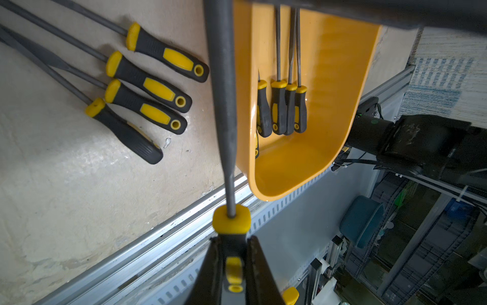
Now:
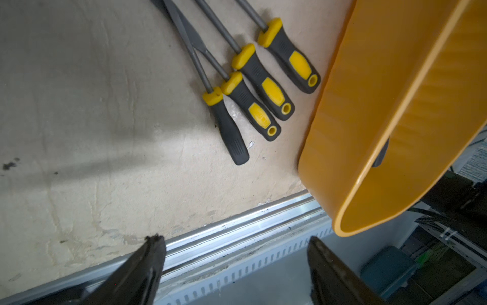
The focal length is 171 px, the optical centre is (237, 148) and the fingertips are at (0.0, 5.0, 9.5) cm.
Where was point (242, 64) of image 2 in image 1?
[113, 71]
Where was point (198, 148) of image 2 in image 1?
[109, 158]
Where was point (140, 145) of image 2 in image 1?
[39, 170]
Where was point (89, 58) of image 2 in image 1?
out of view
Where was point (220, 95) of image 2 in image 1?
[99, 105]
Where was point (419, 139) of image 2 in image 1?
[330, 98]
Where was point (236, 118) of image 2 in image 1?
[138, 121]
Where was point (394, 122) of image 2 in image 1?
[253, 88]
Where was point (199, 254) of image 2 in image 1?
[158, 256]
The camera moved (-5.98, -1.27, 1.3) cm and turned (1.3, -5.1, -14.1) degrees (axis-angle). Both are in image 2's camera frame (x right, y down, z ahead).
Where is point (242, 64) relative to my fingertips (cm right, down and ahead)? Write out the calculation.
In image 1: (113, 71)
Lens distortion: small
With the camera's turn undone = (113, 71) rotated by (-1.3, 5.1, 14.1) degrees = (156, 55)
Shift in x = 156 - 242 = -86 px
Pixels from centre = 156 - 237 = -81 px
Depth = (focal length * move right - pixels from centre * move ahead) / shift = (171 * (-5.98) - (-81) * 1.3) / (-86) = (-1022.58 - (-105.3)) / (-86) = -917.28 / (-86) = 10.7 cm
Right of the camera ≈ 0.3 cm
Down from the camera ≈ -4.9 cm
From the fingertips = (right, down, depth) - fingertips = (0.3, -4.9, 10.7) - (0.0, 5.0, 9.5) = (0.3, -9.9, 1.2) cm
Between the fingers? no
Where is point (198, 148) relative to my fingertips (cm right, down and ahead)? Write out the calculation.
In image 1: (109, 158)
Lens distortion: small
With the camera's turn undone = (109, 158) rotated by (-1.3, 5.1, 14.1) degrees = (132, 133)
Shift in x = 132 - 198 = -66 px
Pixels from centre = 132 - 237 = -105 px
Depth = (focal length * move right - pixels from centre * move ahead) / shift = (171 * (-5.98) - (-105) * 1.3) / (-66) = (-1022.58 - (-136.5)) / (-66) = -886.08 / (-66) = 13.4 cm
Right of the camera = (x - centre x) * depth / focal length = (198 - 237) * 13.4 / 171 = -3.1 cm
Down from the camera = (y - centre y) * depth / focal length = (148 - 148) * 13.4 / 171 = 0.0 cm
From the fingertips = (right, down, depth) - fingertips = (-3.1, 0.0, 13.4) - (0.0, 5.0, 9.5) = (-3.1, -5.0, 3.9) cm
Between the fingers? no
